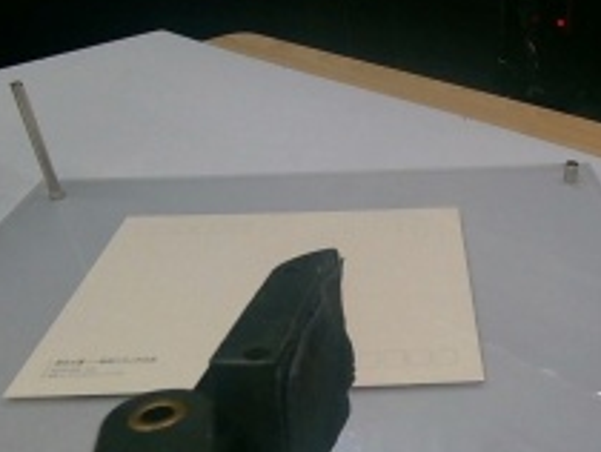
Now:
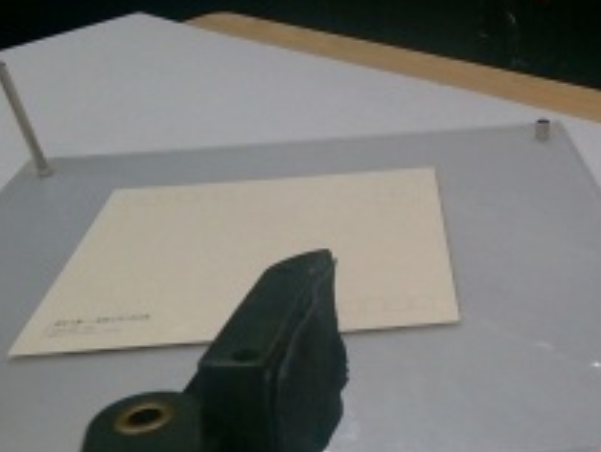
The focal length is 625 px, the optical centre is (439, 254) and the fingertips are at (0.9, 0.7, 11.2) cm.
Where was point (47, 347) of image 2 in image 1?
[45, 389]
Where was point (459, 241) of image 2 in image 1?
[484, 290]
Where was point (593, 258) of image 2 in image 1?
out of view
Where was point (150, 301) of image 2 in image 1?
[157, 342]
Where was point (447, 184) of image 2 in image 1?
[472, 226]
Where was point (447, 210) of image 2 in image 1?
[471, 254]
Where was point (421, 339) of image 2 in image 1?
[444, 397]
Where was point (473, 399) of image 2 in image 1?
out of view
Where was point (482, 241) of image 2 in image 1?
[508, 291]
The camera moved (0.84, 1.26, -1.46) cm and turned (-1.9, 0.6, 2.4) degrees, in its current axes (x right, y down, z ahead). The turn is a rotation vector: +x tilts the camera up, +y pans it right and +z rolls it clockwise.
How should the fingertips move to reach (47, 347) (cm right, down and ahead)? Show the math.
Same point in image 1: (45, 389)
Lens distortion: small
Without the rotation = (45, 389) rotated by (1.9, -0.6, -2.4) degrees = (44, 385)
Disparity in y = 385 − 347 = 38 px
Pixels from centre = 385 − 254 = 131 px
Depth = (focal length × move down − pixels from centre × move ahead) / disparity = (625 × 1.26 − 131 × (-1.46)) / 38 = (787.5 − (-191.26)) / 38 = 978.76 / 38 = 25.8 cm
Right of the camera ≈ -16.4 cm
Down from the camera ≈ 3.9 cm
From the fingertips = (right, down, depth) − fingertips = (-16.4, 3.9, 25.8) − (0.9, 0.7, 11.2) = (-17.3, 3.2, 14.6) cm
Between the fingers? no
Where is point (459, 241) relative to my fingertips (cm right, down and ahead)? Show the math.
Same point in image 1: (484, 290)
Lens distortion: small
Without the rotation = (484, 290) rotated by (1.9, -0.6, -2.4) degrees = (478, 267)
Disparity in y = 267 − 241 = 26 px
Pixels from centre = 267 − 254 = 13 px
Depth = (focal length × move down − pixels from centre × move ahead) / disparity = (625 × 1.26 − 13 × (-1.46)) / 26 = (787.5 − (-18.98)) / 26 = 806.48 / 26 = 31.0 cm
Right of the camera = (x − centre x) × depth / focal length = (459 − 439) × 31.0 / 625 = 1.0 cm
Down from the camera = (y − centre y) × depth / focal length = (241 − 254) × 31.0 / 625 = -0.6 cm
From the fingertips = (right, down, depth) − fingertips = (1.0, -0.6, 31.0) − (0.9, 0.7, 11.2) = (0.1, -1.3, 19.8) cm
Between the fingers? no
